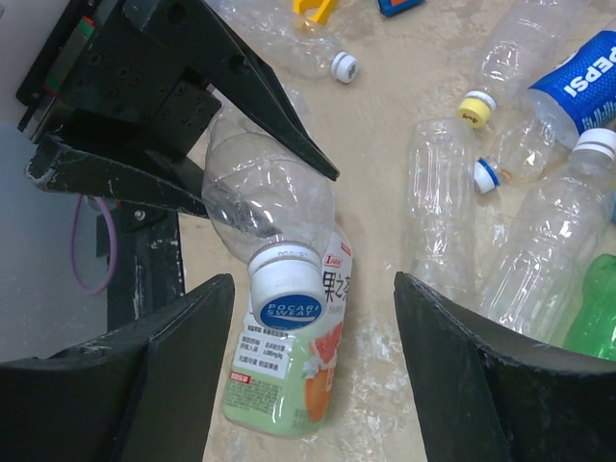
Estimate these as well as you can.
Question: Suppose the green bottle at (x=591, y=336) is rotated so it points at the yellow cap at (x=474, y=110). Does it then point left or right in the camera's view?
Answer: left

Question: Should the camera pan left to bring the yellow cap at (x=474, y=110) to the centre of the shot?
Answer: no

